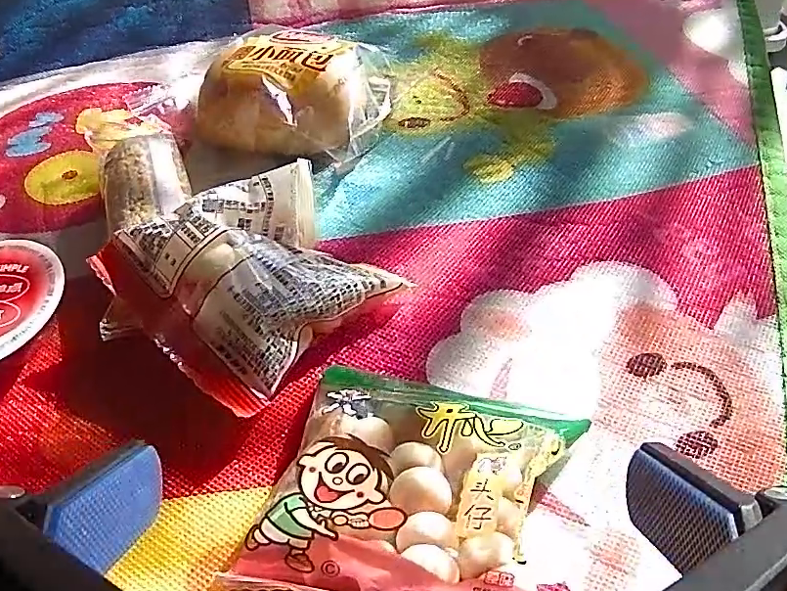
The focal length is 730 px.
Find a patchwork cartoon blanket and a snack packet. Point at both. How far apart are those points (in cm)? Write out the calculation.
Patchwork cartoon blanket: pixel (572, 176), depth ≈ 28.4 cm
Snack packet: pixel (289, 92), depth ≈ 27.7 cm
Gap in the image plane ≈ 11.6 cm
Depth gap = 28.4 - 27.7 = 0.7 cm
Straight-line distance = √(gap in the image plane² + depth gap²) = √(11.6² + 0.7²) = 11.6 cm
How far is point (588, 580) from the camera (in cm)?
15.5
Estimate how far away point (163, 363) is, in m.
0.210
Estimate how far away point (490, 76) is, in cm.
34.9
